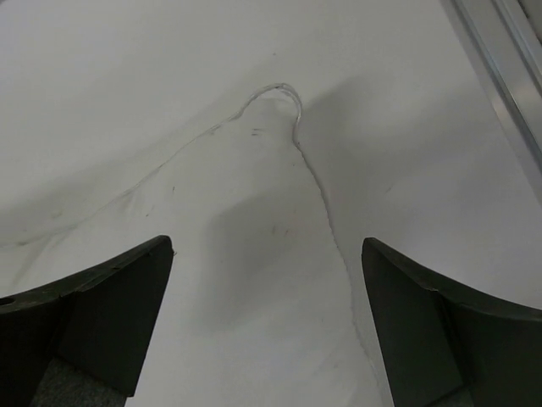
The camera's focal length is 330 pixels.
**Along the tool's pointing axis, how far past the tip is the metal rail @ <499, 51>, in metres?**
That'd be 0.211 m.

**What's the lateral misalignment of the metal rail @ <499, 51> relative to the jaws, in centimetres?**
I'd say 20.1 cm to the right.

